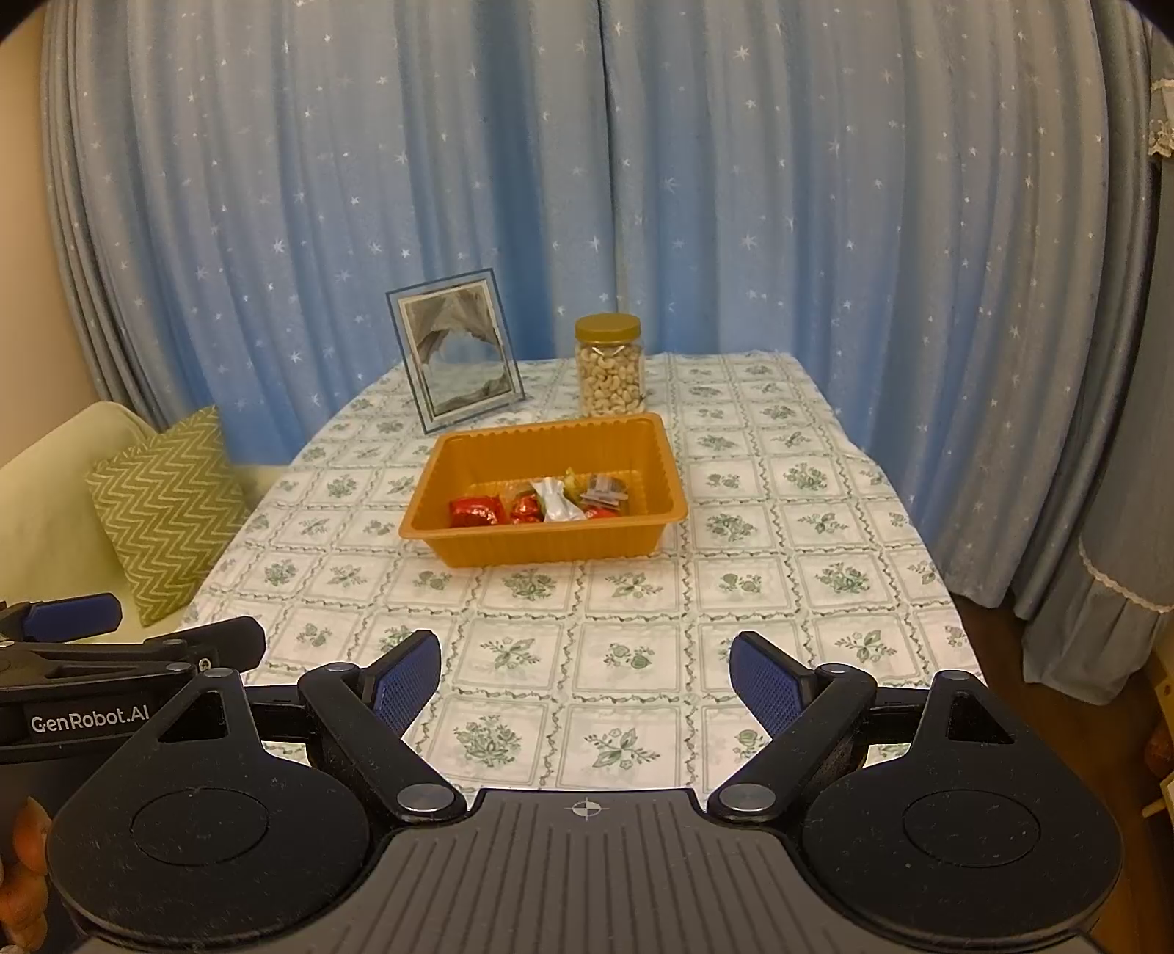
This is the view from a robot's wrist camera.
Is it true that the part of the green zigzag cushion at (169, 501) is anywhere but the left half of the image?
A. yes B. no
=> B
Suppose two grippers wait at opposite side edges of the image. Which one, left or right, has the shorter reach to the green zigzag cushion at (169, 501)?
A. right B. left
=> B
